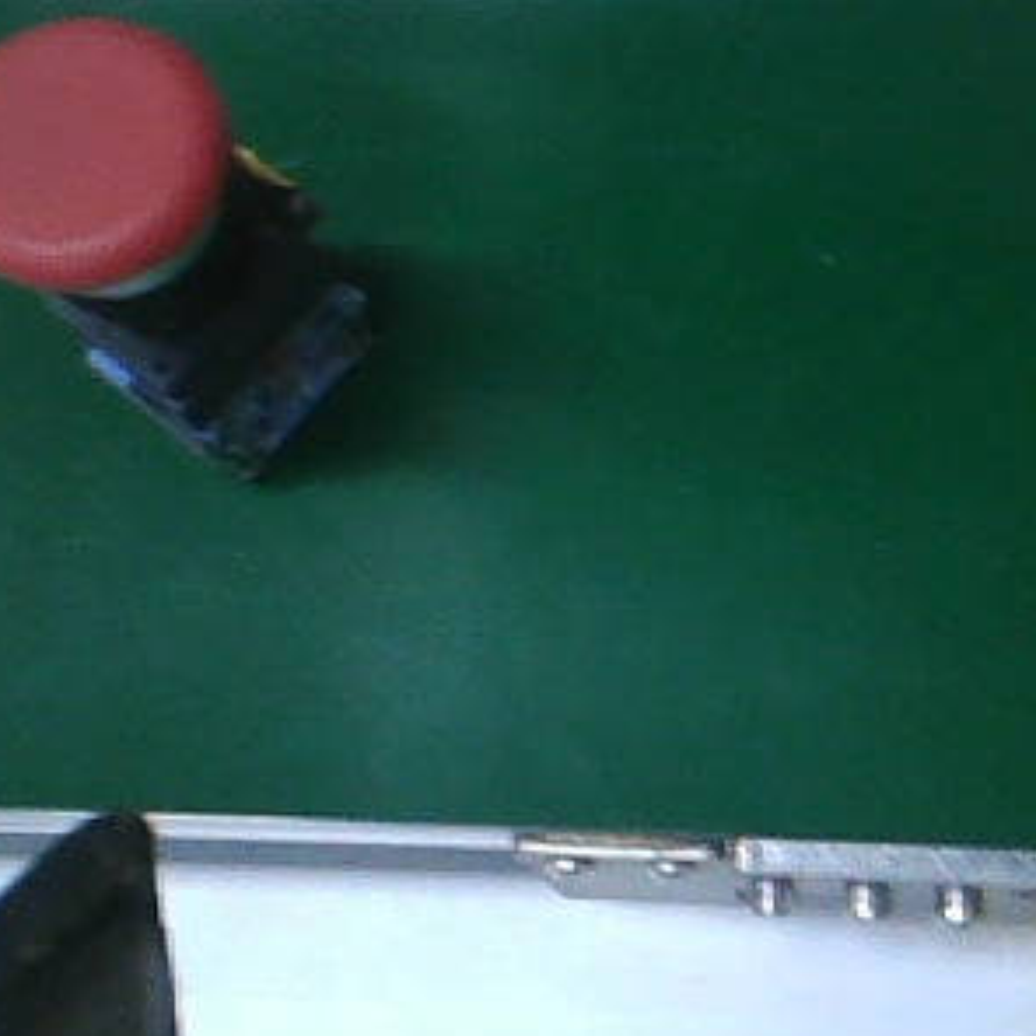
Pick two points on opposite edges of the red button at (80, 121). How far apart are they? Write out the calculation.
Actual size ≈ 3.6 cm
Opposite edges: (80, 19), (80, 292)
Size in the image = 292 - 19 = 273 px
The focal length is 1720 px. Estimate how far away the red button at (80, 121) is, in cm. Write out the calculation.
Distance = focal length × actual size / size in the image = 1720 × 3.6 / 273 = 22.7 cm
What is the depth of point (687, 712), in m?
0.265
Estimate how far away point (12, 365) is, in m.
0.292
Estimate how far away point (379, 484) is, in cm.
28.1
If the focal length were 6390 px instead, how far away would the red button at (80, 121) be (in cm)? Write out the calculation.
Distance = focal length × actual size / size in the image = 6390 × 3.6 / 273 = 84.3 cm
